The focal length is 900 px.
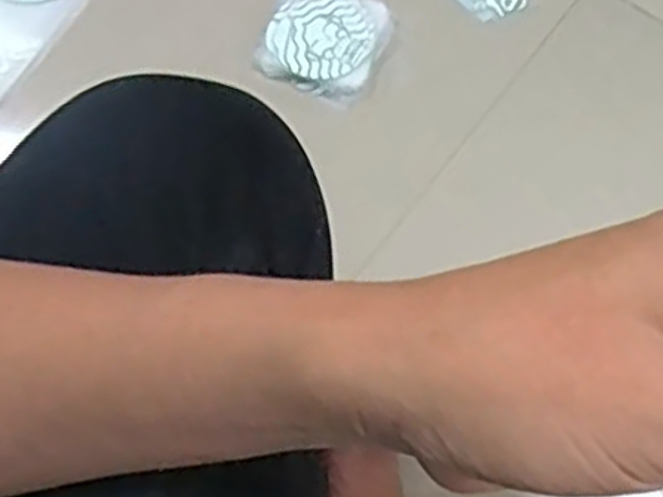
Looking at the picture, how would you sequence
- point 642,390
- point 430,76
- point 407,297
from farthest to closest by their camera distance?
point 430,76, point 407,297, point 642,390

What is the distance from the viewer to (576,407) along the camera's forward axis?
0.195 m

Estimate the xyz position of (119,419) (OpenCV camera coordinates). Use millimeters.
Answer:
(-61, 50, 274)

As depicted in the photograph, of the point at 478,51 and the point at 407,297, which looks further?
the point at 478,51

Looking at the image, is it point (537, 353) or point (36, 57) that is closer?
point (537, 353)

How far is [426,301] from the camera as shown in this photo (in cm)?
22.0

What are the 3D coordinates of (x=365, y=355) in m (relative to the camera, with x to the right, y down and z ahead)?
(0.009, 0.026, 0.219)

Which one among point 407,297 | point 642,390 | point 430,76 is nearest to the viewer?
point 642,390

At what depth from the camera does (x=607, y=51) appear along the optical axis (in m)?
0.665

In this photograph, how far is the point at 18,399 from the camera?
285mm

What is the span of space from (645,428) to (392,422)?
0.064 meters

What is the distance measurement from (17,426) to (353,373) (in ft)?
0.404

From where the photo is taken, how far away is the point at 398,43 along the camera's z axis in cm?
68.1

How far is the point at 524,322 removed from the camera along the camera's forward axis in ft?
0.666

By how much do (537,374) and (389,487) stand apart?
0.323 m

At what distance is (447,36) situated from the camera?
679 mm

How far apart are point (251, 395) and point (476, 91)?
45.7cm

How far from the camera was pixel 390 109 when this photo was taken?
0.658 meters

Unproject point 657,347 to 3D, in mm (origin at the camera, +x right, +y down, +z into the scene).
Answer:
(73, 22, 194)

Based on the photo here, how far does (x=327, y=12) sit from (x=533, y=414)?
53.2 centimetres

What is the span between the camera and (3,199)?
16.50 inches

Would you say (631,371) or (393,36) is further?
(393,36)
